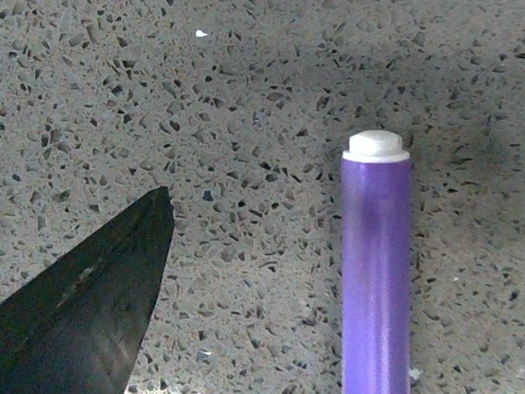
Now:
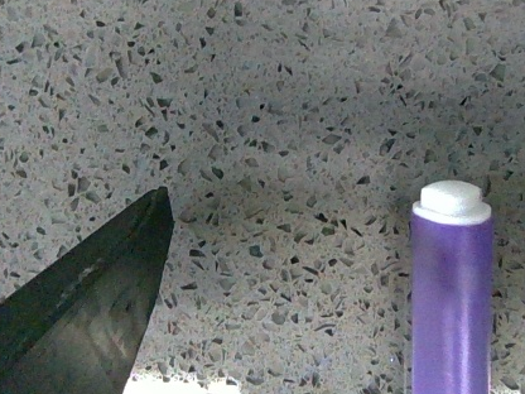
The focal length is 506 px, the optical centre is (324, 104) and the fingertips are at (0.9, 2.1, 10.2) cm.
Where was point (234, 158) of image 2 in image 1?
[189, 113]
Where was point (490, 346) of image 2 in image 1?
[412, 279]
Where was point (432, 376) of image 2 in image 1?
[358, 306]
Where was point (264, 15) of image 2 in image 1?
out of view
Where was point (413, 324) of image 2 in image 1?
[344, 259]
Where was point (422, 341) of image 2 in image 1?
[349, 270]
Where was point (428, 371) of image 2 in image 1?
[355, 302]
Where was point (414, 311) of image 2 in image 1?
[344, 245]
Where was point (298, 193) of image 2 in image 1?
[245, 144]
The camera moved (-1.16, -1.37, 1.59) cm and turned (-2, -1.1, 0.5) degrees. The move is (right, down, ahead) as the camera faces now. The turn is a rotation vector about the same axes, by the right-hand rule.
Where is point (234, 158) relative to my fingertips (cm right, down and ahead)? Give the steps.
Same point in image 1: (189, 113)
Lens distortion: small
With the camera's turn undone = (189, 113) rotated by (2, 1.1, -0.5) degrees = (199, 96)
Parallax in y = 96 - 158 = -62 px
Pixels from centre = 96 - 104 = -8 px
Depth = (focal length * move down - pixels from centre * move ahead) / parallax = (506 * (-1.37) - (-8) * 1.59) / (-62) = (-693.22 - (-12.72)) / (-62) = -680.5 / (-62) = 11.0 cm
Right of the camera = (x - centre x) * depth / focal length = (234 - 324) * 11.0 / 506 = -2.0 cm
Down from the camera = (y - centre y) * depth / focal length = (158 - 104) * 11.0 / 506 = 1.2 cm
From the fingertips = (right, down, depth) - fingertips = (-2.0, 1.2, 11.0) - (0.9, 2.1, 10.2) = (-2.9, -0.9, 0.8) cm
Between the fingers? maybe
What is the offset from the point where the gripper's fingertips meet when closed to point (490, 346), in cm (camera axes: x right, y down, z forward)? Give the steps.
Same point in image 1: (412, 279)
Lens distortion: small
With the camera's turn undone = (412, 279) rotated by (2, 1.1, -0.5) degrees = (422, 259)
Parallax in y = 259 - 346 = -87 px
Pixels from centre = 259 - 104 = 155 px
Depth = (focal length * move down - pixels from centre * move ahead) / parallax = (506 * (-1.37) - 155 * 1.59) / (-87) = (-693.22 - 246.45) / (-87) = -939.67 / (-87) = 10.8 cm
Right of the camera = (x - centre x) * depth / focal length = (490 - 324) * 10.8 / 506 = 3.5 cm
Down from the camera = (y - centre y) * depth / focal length = (346 - 104) * 10.8 / 506 = 5.2 cm
From the fingertips = (right, down, depth) - fingertips = (3.5, 5.2, 10.8) - (0.9, 2.1, 10.2) = (2.6, 3.1, 0.6) cm
Between the fingers? no
